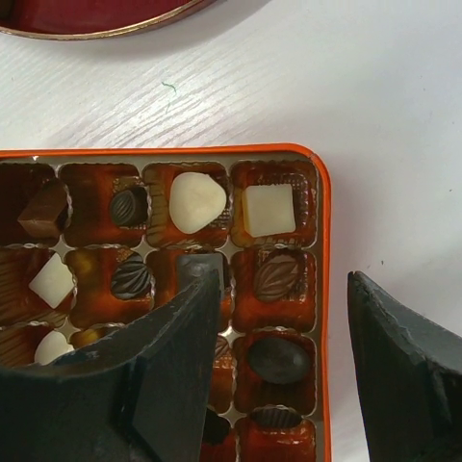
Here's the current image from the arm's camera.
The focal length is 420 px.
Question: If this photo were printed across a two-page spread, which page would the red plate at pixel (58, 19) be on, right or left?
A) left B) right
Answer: A

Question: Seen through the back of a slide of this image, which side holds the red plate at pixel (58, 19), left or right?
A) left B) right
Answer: B

